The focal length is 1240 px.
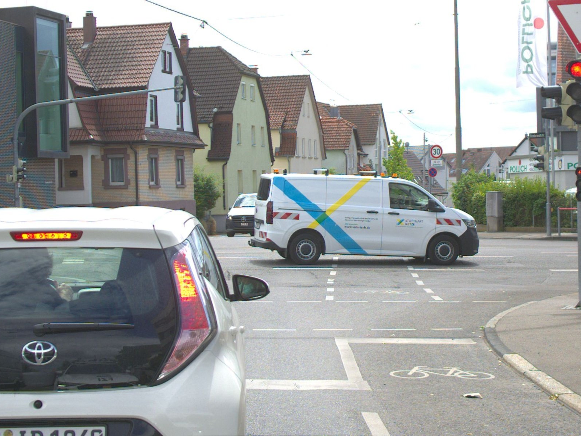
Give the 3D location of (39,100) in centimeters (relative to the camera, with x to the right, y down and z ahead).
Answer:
(-1046, -488, 5172)

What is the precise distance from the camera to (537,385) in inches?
411

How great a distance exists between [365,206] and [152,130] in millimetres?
35978

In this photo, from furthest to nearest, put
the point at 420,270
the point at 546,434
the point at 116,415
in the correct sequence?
the point at 420,270, the point at 546,434, the point at 116,415

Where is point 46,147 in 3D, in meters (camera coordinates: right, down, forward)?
(-10.14, -2.91, 51.64)

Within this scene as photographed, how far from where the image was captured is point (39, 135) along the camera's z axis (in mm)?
51678

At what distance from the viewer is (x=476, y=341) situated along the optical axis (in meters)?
13.5

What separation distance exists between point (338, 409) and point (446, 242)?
1858 centimetres

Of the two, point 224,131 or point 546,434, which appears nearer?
point 546,434

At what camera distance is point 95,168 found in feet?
200

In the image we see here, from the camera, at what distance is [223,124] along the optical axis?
75.4 m

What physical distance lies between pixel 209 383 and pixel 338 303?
13.3 metres

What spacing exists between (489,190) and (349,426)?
43.3 m

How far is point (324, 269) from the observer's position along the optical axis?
25839mm

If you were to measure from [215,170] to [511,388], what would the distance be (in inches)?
2578

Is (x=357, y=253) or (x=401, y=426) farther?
(x=357, y=253)

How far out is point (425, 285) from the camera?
22.3 m

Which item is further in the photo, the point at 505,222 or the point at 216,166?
the point at 216,166

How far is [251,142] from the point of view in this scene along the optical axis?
254 feet

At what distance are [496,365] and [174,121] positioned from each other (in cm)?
5409

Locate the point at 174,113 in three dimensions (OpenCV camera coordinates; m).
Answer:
(-6.06, -5.39, 64.82)

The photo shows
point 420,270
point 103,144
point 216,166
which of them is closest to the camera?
point 420,270

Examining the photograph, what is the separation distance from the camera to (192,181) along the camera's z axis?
67.9 m
